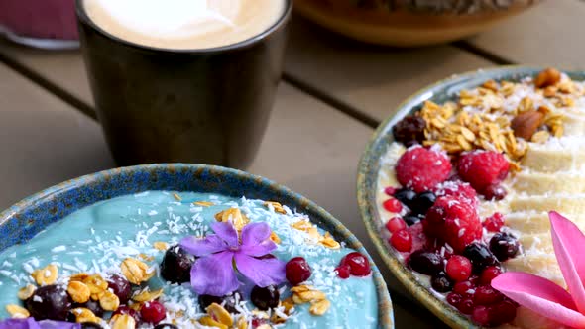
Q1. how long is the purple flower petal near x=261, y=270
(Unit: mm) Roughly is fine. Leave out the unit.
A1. 17

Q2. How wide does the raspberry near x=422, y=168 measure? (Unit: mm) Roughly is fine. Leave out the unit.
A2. 19

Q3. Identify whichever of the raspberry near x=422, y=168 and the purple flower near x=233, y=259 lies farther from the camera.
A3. raspberry

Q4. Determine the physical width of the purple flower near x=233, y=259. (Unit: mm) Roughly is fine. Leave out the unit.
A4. 30

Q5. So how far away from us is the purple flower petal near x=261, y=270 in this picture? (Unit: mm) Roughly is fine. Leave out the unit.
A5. 416

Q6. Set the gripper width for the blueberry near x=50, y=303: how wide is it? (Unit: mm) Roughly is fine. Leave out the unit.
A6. 14

